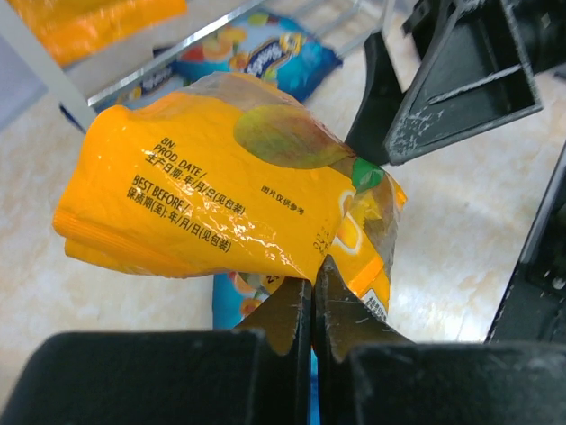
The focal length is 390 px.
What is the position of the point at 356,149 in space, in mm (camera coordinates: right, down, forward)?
(56, -47, 289)

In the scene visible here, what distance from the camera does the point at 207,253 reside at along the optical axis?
111 millimetres

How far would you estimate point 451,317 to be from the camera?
442mm

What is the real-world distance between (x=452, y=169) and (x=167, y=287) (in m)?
0.404

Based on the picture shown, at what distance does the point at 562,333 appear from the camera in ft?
1.366

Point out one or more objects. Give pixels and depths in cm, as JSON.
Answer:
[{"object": "bag", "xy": [199, 196], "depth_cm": 10.9}]

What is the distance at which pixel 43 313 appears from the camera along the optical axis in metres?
0.477

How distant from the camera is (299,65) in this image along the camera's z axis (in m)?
0.524

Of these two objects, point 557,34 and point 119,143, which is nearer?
point 119,143

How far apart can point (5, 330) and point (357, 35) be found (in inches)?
25.04

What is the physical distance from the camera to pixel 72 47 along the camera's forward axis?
1.066 ft

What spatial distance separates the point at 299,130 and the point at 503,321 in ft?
1.365

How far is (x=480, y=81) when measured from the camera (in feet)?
0.613

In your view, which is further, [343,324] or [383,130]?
[383,130]

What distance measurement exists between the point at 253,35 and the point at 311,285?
0.487m

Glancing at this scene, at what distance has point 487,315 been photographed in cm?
43.9

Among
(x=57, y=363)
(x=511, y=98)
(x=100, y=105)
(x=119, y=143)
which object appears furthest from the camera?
(x=100, y=105)

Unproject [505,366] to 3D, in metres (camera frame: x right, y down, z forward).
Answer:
(0.019, 0.013, 0.031)
